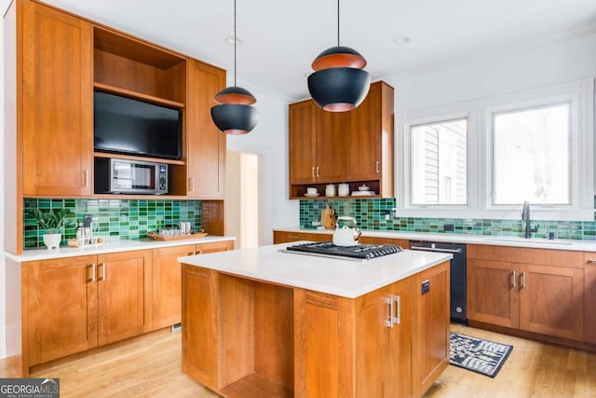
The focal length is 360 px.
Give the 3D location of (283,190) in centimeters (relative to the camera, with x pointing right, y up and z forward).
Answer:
(-21, 12, 517)

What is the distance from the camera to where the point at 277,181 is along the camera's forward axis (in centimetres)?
507

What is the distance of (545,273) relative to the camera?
118 inches

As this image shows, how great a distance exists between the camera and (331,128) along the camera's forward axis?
4633 mm

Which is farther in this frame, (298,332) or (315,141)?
(315,141)

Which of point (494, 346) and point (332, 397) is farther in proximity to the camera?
point (494, 346)

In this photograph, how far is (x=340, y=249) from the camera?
2.35 metres

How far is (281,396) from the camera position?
210 centimetres

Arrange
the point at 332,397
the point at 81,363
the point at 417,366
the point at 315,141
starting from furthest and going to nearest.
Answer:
the point at 315,141 → the point at 81,363 → the point at 417,366 → the point at 332,397

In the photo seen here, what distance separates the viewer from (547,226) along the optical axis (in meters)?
3.40

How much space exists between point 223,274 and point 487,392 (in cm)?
185

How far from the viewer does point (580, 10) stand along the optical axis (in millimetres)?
2854

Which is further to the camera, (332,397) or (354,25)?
(354,25)

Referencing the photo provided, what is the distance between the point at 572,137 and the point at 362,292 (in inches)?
121

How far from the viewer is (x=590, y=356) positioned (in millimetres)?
2801

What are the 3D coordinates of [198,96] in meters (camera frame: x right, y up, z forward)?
(-1.02, 1.05, 3.64)

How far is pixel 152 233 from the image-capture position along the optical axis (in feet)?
11.6

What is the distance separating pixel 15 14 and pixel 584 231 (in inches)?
194

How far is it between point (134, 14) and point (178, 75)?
76 cm

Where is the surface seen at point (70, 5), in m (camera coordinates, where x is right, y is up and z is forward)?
(-1.78, 1.51, 2.77)

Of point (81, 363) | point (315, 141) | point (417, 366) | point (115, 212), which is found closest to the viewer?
point (417, 366)

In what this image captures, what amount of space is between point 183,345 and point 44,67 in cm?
225

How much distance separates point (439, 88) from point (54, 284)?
4143mm
